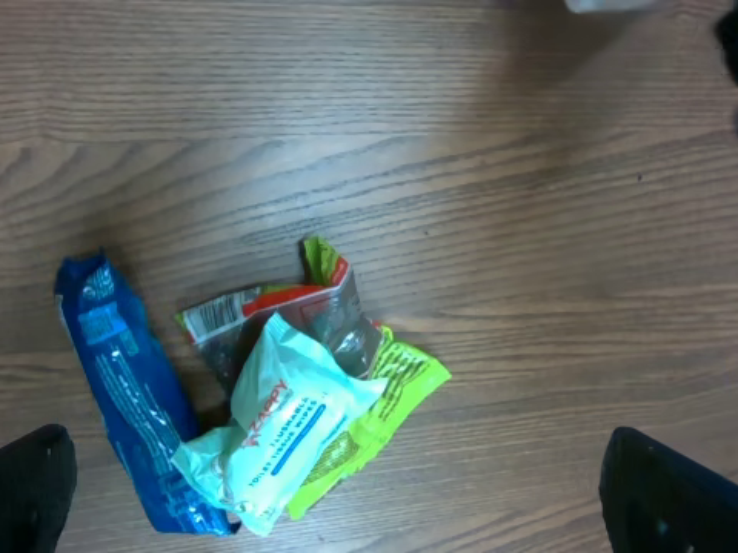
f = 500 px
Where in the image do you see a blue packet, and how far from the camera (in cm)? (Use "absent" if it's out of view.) (x=122, y=390), 27 centimeters
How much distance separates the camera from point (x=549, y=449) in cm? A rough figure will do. 40
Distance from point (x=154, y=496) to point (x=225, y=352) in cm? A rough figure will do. 9
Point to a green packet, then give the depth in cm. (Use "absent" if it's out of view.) (x=398, y=383), 33 centimeters
